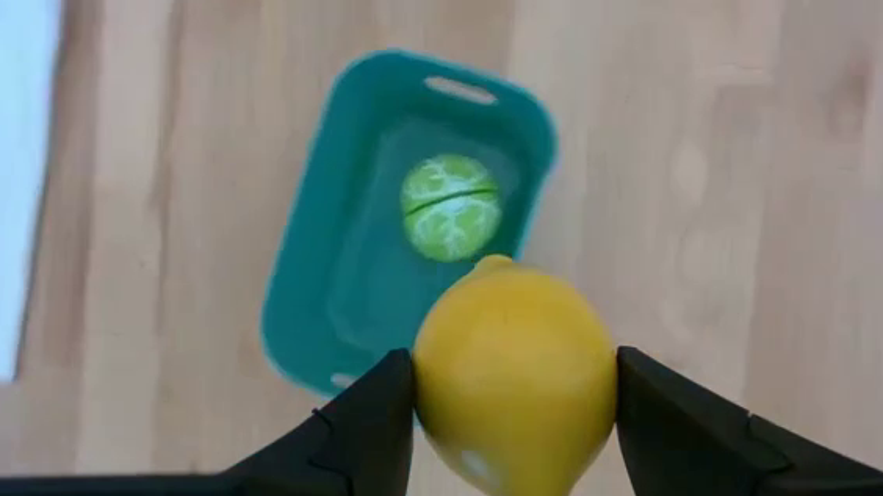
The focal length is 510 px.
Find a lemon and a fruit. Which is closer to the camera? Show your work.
Lemon: at (512, 384), depth: about 9.0 cm
Fruit: at (448, 205), depth: about 23.4 cm
Depths: 9.0 < 23.4
Closer to the camera: lemon
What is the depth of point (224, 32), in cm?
28.6
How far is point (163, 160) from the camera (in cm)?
29.0
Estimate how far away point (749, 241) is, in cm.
27.0
